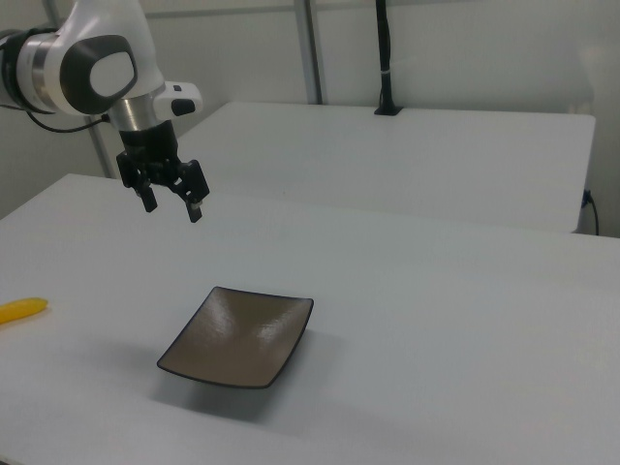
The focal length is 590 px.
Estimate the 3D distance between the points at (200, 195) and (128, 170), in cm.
13.3
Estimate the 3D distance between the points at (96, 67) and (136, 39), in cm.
8.8
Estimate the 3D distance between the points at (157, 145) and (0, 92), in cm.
20.5
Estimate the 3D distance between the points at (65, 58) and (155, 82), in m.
0.14
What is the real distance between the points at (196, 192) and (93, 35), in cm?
25.9
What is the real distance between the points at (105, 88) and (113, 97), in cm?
1.7
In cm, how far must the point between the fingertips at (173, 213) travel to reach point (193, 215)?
5.1
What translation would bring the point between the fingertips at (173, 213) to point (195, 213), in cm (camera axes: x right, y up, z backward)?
4.2, -0.1, 3.8
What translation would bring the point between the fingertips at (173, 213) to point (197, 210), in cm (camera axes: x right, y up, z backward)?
4.5, 0.3, 3.9
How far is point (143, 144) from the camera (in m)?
0.83
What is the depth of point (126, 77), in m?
0.73
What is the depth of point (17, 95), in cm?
72.0
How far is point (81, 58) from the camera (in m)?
0.68
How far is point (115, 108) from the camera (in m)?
0.80
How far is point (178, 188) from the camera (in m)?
0.88
